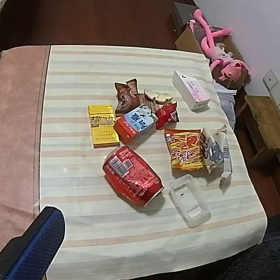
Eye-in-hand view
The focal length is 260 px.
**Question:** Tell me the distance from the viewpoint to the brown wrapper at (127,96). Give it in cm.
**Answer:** 58.8

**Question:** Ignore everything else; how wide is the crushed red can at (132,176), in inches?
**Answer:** 4.2

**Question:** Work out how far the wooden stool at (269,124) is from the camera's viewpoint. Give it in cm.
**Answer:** 108.2

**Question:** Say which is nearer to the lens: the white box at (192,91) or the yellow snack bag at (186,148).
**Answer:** yellow snack bag

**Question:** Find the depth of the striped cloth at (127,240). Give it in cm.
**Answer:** 44.1

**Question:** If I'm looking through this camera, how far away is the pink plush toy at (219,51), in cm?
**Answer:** 125.9

